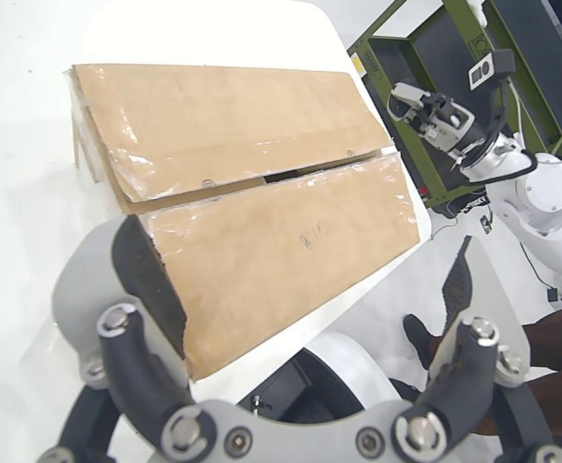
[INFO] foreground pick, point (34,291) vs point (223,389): Point (34,291).
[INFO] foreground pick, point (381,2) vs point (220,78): Point (220,78).
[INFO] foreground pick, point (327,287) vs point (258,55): Point (327,287).
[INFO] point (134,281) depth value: 93 mm.
